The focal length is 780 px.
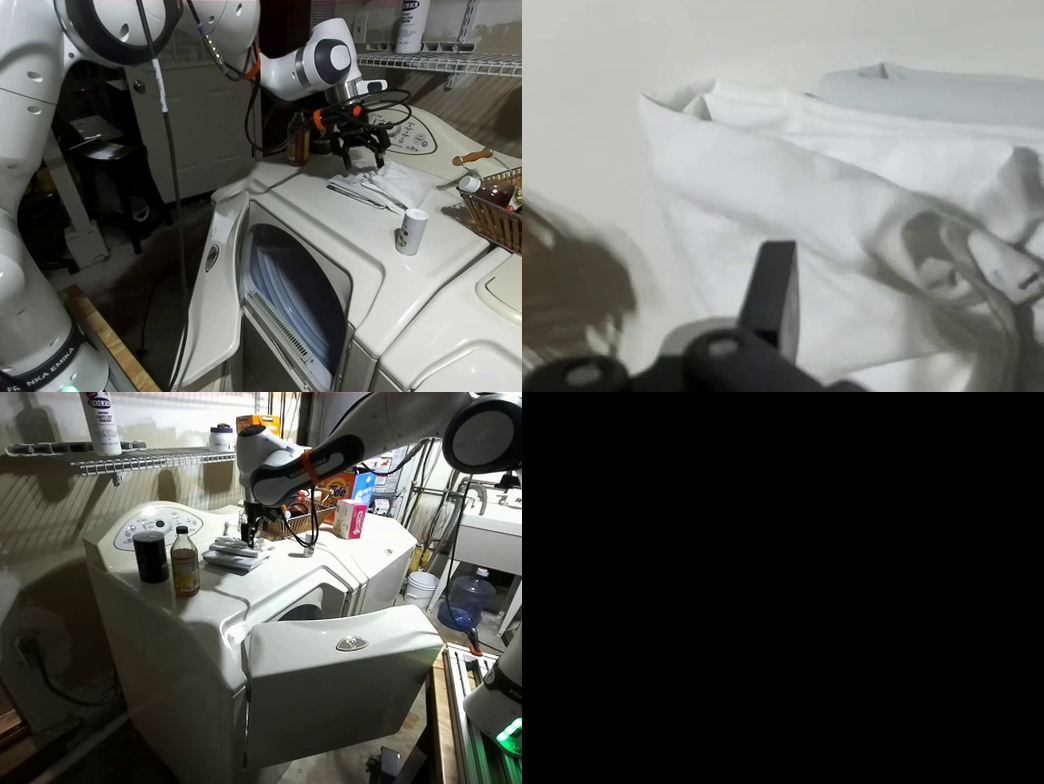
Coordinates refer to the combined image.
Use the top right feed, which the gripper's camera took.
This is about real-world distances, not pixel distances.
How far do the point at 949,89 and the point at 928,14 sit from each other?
0.089 ft

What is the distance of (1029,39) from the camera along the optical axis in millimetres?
221

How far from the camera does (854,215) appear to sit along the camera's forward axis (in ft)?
0.639

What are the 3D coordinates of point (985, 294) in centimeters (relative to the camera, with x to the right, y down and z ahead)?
(4.9, 2.3, 18.5)

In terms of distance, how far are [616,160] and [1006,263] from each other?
18.2cm

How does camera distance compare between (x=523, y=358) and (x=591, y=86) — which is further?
(x=523, y=358)

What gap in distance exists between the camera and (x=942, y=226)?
18.3cm

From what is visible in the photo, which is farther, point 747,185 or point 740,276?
point 740,276

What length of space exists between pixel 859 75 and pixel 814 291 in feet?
0.225

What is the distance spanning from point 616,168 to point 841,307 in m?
0.137

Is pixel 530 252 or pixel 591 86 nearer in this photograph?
pixel 591 86

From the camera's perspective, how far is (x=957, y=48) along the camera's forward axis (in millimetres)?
232

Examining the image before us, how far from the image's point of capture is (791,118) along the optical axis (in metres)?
0.240

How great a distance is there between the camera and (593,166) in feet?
1.059

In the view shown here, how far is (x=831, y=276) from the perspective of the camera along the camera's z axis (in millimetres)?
213

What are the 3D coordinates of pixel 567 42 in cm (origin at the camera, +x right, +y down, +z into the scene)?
(-7.9, -5.7, 29.9)

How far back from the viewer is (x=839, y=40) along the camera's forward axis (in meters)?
0.249
